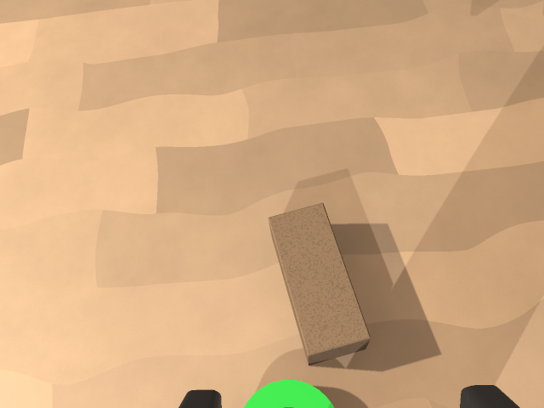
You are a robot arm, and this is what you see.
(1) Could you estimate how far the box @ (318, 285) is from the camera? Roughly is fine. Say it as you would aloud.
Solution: Three hundred twenty-seven millimetres
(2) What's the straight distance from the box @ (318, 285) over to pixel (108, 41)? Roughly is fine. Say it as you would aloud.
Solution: Three hundred thirty-one millimetres
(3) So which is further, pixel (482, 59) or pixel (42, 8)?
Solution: Pixel (42, 8)
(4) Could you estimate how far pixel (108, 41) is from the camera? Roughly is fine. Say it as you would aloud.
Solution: Four hundred ninety-four millimetres
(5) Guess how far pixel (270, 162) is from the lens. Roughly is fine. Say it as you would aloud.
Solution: Four hundred sixteen millimetres
